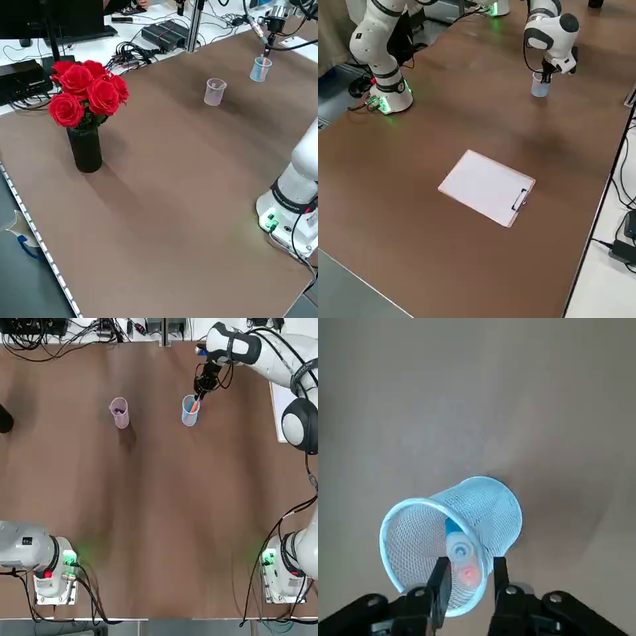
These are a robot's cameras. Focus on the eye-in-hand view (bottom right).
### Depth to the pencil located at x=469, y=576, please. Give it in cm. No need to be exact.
roughly 17 cm

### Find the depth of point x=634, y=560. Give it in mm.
roughly 212 mm

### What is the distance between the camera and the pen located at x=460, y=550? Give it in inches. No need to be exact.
roughly 7 in

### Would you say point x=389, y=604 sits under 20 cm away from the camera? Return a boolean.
true

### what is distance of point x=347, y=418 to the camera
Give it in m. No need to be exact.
roughly 0.33 m

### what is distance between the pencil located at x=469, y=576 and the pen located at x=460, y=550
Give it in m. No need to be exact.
roughly 0.02 m

